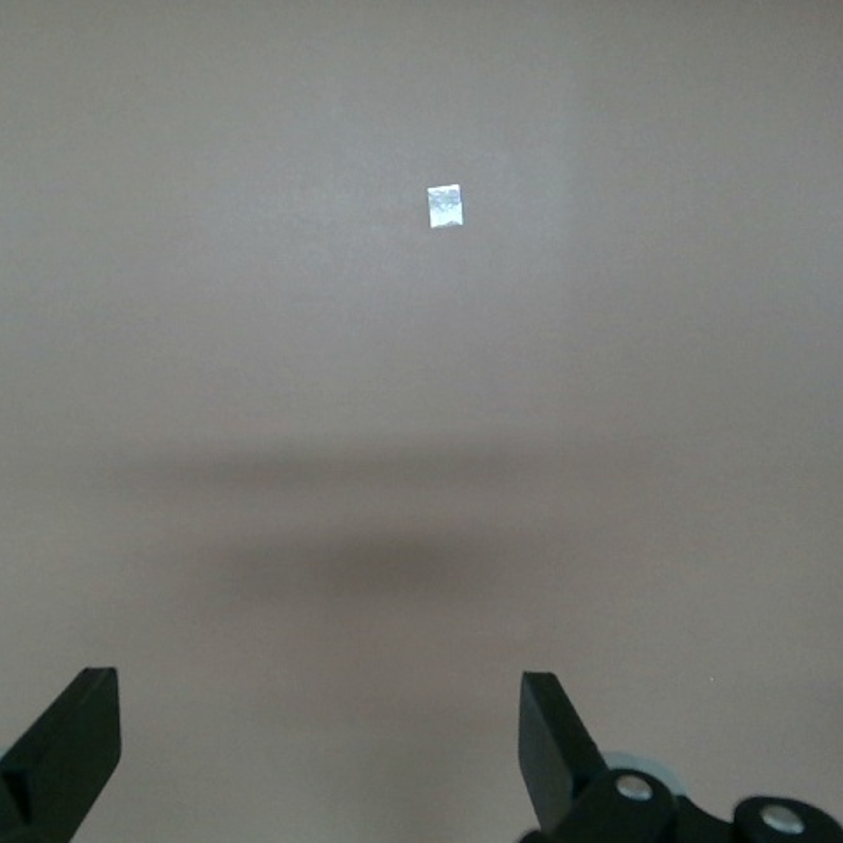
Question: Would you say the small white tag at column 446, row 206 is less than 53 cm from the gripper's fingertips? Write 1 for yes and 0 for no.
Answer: 1

